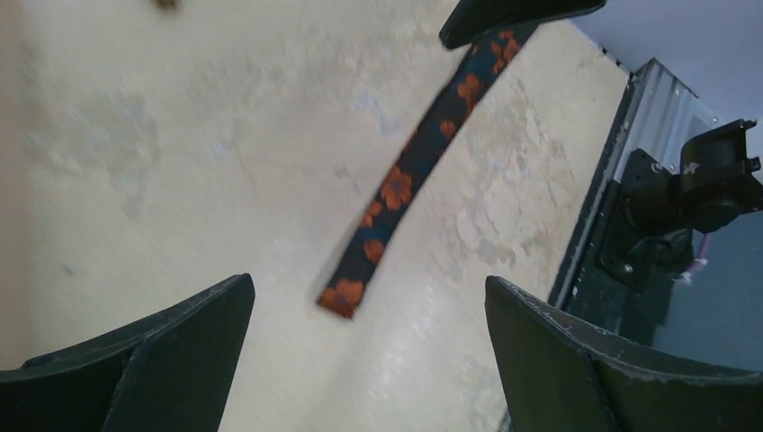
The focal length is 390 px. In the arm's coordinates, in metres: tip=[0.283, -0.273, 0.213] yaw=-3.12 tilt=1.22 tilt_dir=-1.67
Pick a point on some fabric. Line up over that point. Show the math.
Fabric: at (491, 53)
Where the gripper would land: (305, 327)
Gap right in the image ≈ 0.201 m
Gap up in the image ≈ 0.332 m
Image right, in the arm's axes = (cos(yaw), sin(yaw)) = (cos(-3.12), sin(-3.12)) = (-1.000, -0.022)
Image up, in the arm's axes = (-sin(yaw), cos(yaw)) = (0.022, -1.000)
Move = gap right * image right + gap up * image up = 0.201 * (-1.000, -0.022) + 0.332 * (0.022, -1.000) = (-0.194, -0.336) m
Target = tip + move = (0.283, -0.273) + (-0.194, -0.336) = (0.089, -0.609) m
Length of the move = sqrt((-0.194)^2 + (-0.336)^2) = 0.388 m
Already lined up (within 0.02 m)? 0.388 >= 0.02, so no
